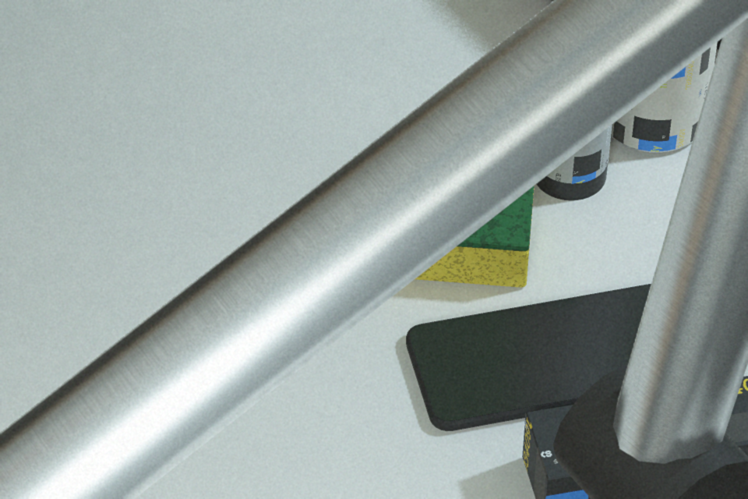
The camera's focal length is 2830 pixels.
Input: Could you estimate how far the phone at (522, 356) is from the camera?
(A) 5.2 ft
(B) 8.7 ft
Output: A
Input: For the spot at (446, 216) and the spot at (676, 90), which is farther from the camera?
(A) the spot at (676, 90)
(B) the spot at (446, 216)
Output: A
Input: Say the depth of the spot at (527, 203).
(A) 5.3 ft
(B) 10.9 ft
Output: A
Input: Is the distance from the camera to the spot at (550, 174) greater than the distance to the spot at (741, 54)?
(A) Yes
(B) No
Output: A
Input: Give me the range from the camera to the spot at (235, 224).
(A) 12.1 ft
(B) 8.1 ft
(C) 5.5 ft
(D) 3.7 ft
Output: C
